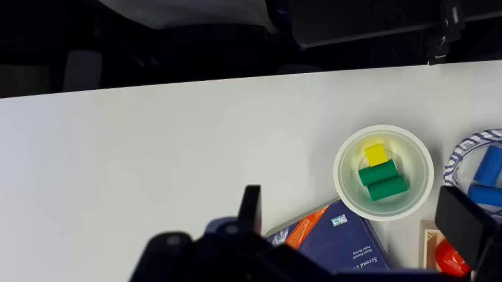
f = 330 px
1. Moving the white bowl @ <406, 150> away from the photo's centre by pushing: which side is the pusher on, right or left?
left
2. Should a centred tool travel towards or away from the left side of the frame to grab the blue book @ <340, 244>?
away from
